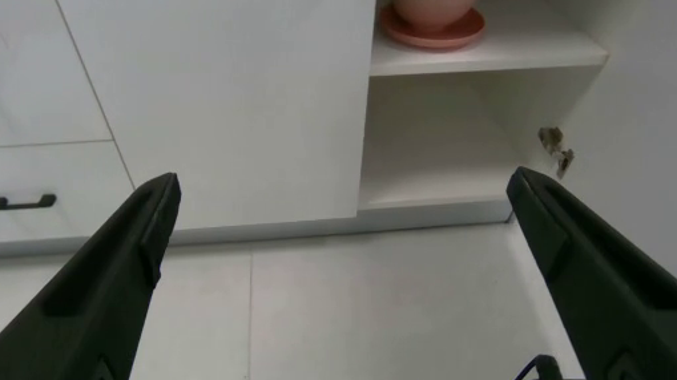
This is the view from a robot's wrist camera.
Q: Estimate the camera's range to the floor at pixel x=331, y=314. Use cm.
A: About 79 cm
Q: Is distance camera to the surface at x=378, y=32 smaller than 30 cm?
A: No
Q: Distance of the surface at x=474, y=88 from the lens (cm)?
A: About 108 cm
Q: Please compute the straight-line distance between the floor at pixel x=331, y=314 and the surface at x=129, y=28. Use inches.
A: About 22 in
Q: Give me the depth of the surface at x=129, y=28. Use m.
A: About 0.54 m
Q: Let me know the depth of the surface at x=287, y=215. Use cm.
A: About 78 cm
